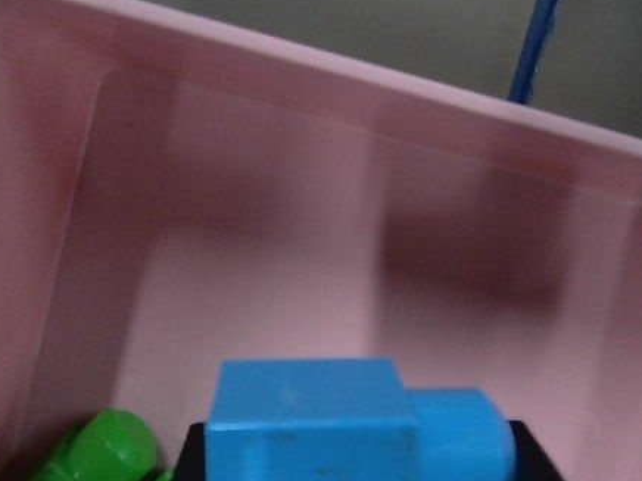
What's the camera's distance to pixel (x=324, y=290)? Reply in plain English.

The distance between the lens and pixel (x=324, y=290) is 26.1 centimeters.

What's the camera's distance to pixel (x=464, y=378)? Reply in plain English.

The distance between the lens and pixel (x=464, y=378) is 27.2 centimeters.

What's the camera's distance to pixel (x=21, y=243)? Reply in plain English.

The distance between the lens and pixel (x=21, y=243) is 20.5 centimeters.

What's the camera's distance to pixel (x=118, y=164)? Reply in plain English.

The distance between the lens and pixel (x=118, y=164) is 24.5 centimeters.

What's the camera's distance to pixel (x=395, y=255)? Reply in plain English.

The distance between the lens and pixel (x=395, y=255) is 26.1 centimeters.

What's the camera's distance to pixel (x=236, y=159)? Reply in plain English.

The distance between the lens and pixel (x=236, y=159) is 24.9 centimeters.

